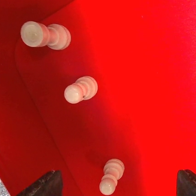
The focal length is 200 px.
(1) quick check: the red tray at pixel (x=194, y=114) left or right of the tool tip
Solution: right
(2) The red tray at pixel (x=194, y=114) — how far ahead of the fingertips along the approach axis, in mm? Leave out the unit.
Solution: 45
